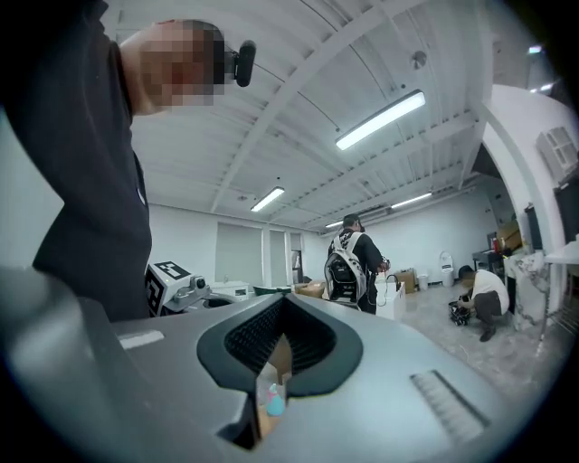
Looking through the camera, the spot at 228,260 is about three hundred eighty-one centimetres away.
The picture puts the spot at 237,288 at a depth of three hundred nineteen centimetres.
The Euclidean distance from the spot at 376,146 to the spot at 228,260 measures four hundred forty-five centimetres.
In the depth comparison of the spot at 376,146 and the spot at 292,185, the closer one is the spot at 376,146.
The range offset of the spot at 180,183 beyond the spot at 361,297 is one hundred forty-one centimetres.
